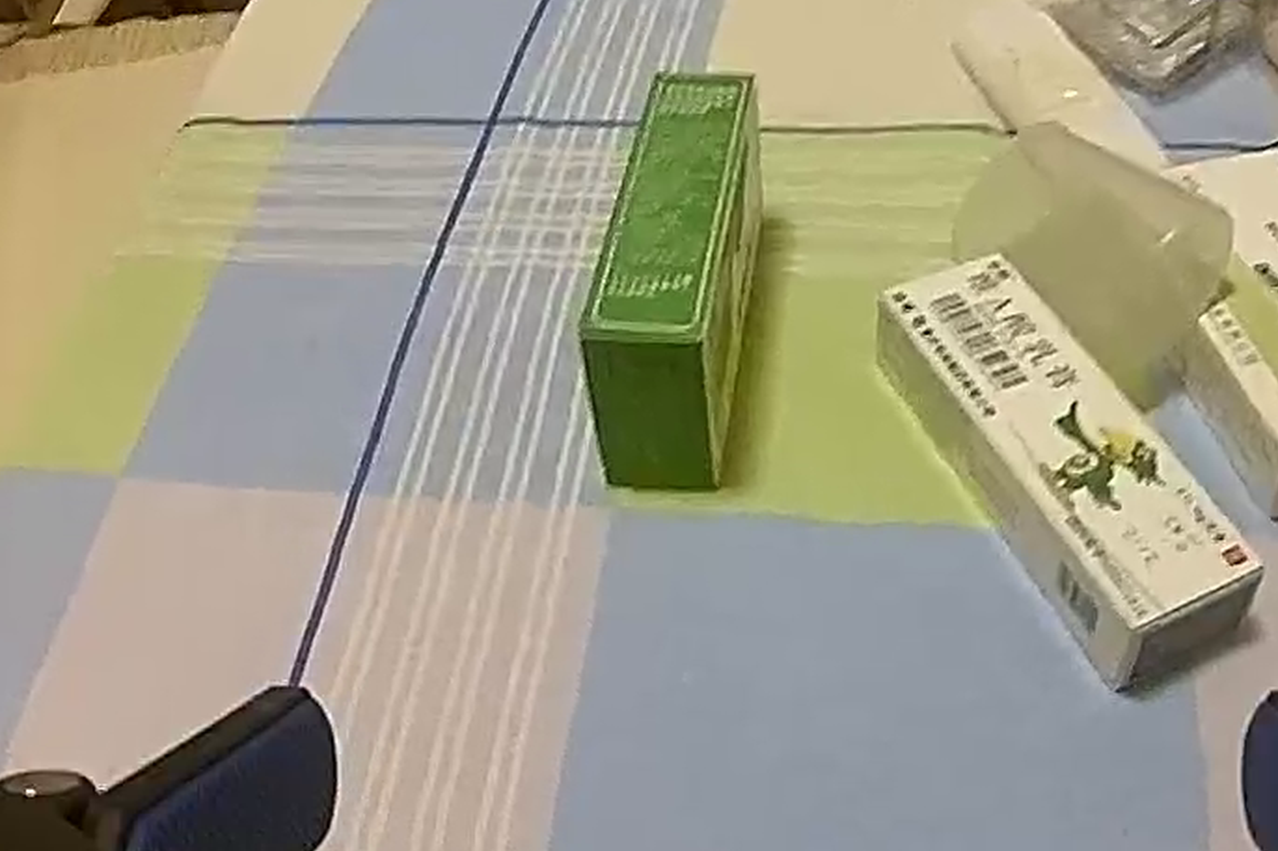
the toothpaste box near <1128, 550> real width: 4.5 centimetres.
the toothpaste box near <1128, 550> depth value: 31.3 centimetres.
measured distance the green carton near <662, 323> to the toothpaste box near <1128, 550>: 12.1 centimetres.
